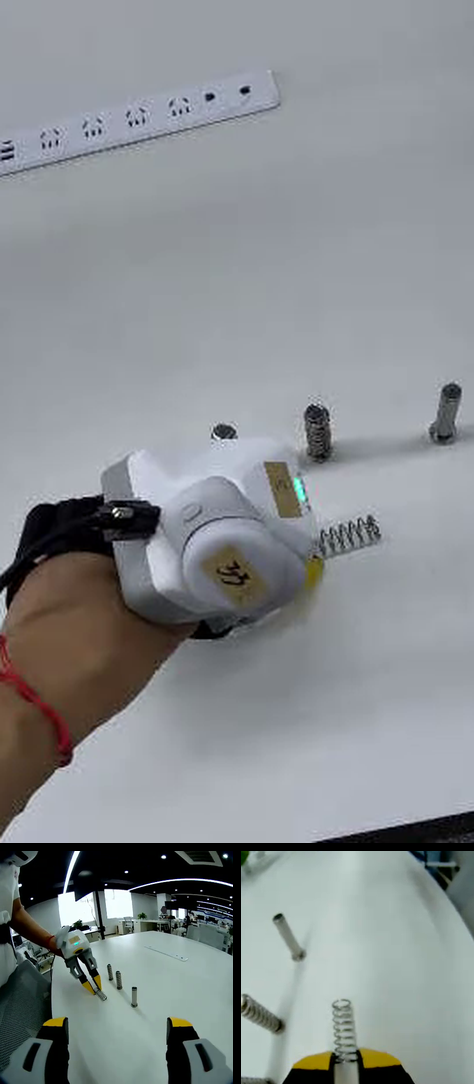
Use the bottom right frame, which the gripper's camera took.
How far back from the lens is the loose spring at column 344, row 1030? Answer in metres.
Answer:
0.129 m.
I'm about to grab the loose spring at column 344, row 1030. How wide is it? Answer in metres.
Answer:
0.017 m.
